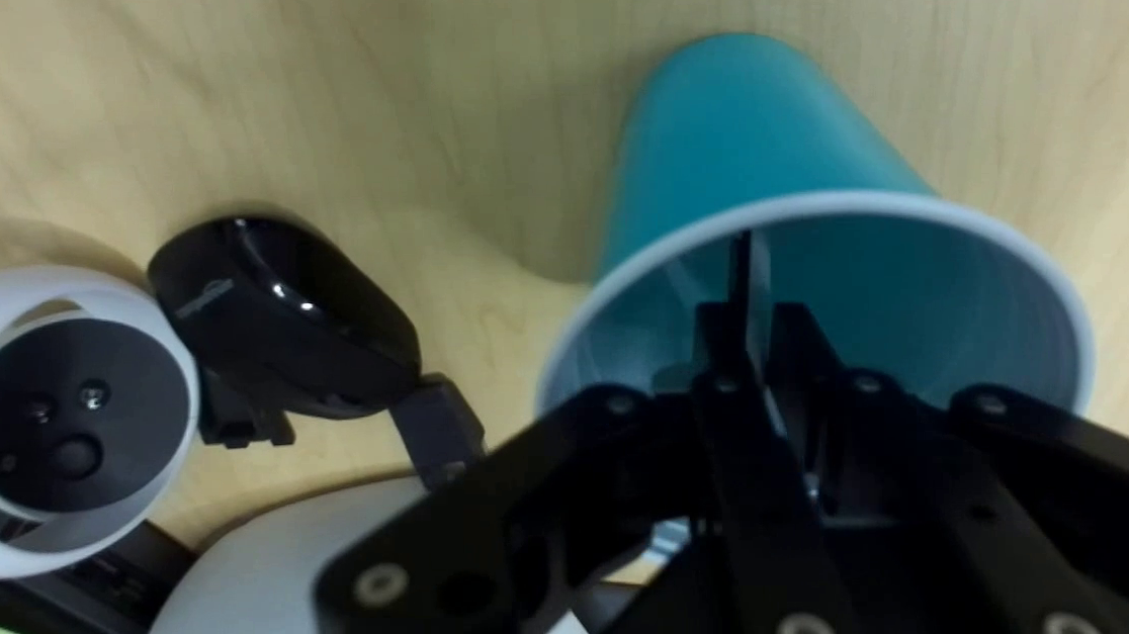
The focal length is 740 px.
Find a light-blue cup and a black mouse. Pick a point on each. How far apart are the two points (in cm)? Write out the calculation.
Light-blue cup: at (944, 301), depth ≈ 16.9 cm
Black mouse: at (282, 319), depth ≈ 23.0 cm
Offset in the image plane ≈ 17.8 cm
Depth offset = 23.0 - 16.9 = 6.1 cm
Straight-line distance = √(offset in the image plane² + depth offset²) = √(17.8² + 6.1²) = 18.8 cm
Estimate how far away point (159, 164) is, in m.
0.233
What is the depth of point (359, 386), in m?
0.252
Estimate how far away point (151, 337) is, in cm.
25.2
